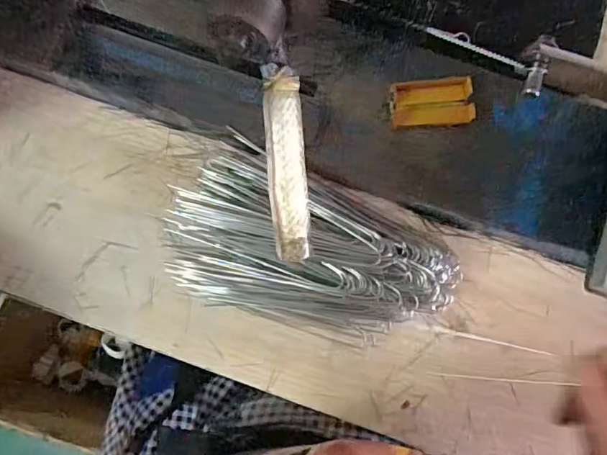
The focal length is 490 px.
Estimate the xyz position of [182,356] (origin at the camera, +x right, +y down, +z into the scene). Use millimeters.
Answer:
(-88, 93, 352)

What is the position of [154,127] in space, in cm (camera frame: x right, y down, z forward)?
(-11.3, -7.6, 36.9)

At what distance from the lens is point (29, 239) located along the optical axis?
36.3 centimetres

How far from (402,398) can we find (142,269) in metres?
0.211

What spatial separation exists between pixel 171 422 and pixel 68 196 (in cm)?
19.5

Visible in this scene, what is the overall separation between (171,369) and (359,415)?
0.535 ft

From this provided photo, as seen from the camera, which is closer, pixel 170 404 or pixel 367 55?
pixel 367 55

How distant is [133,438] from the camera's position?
0.394m

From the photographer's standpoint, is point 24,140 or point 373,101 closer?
point 373,101

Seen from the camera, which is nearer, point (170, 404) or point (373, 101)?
point (373, 101)

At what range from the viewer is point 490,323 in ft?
1.168

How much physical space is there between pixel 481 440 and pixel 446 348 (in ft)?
0.223

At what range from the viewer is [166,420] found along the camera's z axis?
0.393m

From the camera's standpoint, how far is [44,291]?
0.358 m

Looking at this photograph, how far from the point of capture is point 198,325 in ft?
1.165

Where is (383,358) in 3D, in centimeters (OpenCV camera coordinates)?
(5.8, 9.5, 35.2)

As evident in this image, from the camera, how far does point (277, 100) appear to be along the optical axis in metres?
0.226

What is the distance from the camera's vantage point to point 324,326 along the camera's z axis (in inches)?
13.66

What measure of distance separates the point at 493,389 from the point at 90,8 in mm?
388

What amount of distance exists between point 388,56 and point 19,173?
28.4 cm

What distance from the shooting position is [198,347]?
0.353 m
